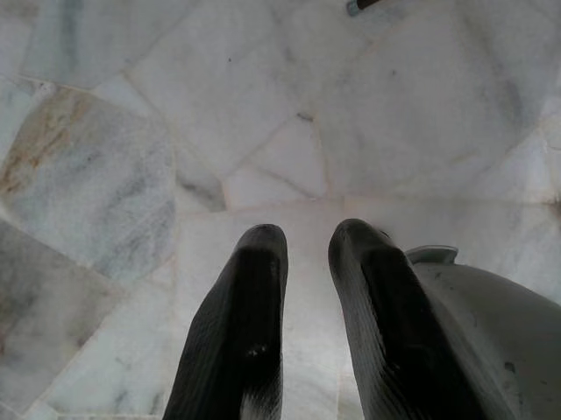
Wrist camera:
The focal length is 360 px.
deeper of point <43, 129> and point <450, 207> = point <43, 129>
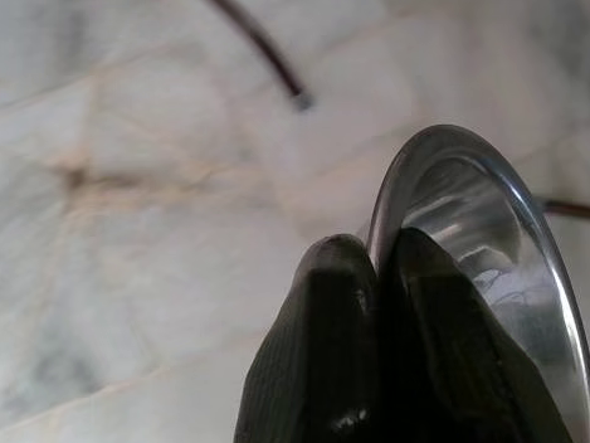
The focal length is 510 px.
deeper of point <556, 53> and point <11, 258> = point <556, 53>
